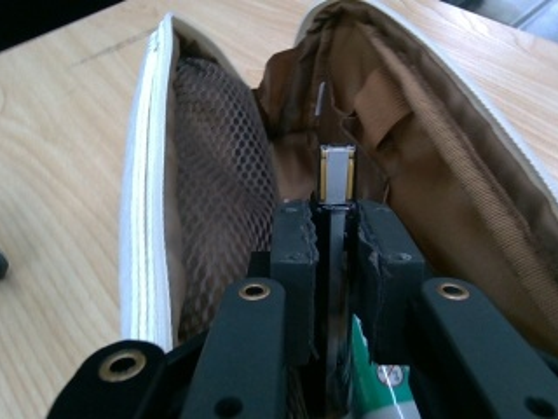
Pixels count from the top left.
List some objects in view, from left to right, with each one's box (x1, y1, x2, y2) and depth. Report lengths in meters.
1. black plastic object: [49, 340, 167, 419], 0.066 m
2. black plastic object: [180, 278, 288, 419], 0.065 m
3. black plastic object: [270, 201, 319, 365], 0.096 m
4. black plastic object: [354, 201, 431, 365], 0.091 m

